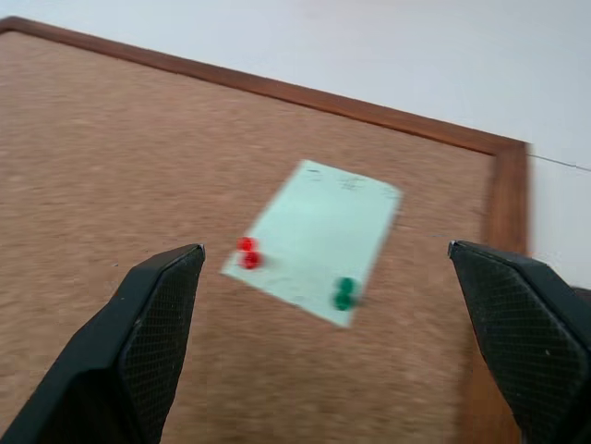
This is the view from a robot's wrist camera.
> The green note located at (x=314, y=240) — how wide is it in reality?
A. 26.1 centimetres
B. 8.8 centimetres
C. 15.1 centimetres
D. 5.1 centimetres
D. 5.1 centimetres
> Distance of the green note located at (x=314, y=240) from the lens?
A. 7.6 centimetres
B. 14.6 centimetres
B. 14.6 centimetres
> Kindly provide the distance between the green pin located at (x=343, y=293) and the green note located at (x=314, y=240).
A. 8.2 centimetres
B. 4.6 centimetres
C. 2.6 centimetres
C. 2.6 centimetres
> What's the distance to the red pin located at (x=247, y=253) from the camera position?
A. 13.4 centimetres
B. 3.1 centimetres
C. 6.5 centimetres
A. 13.4 centimetres
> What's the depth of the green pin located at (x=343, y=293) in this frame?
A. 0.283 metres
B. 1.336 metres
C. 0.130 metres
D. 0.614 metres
C. 0.130 metres
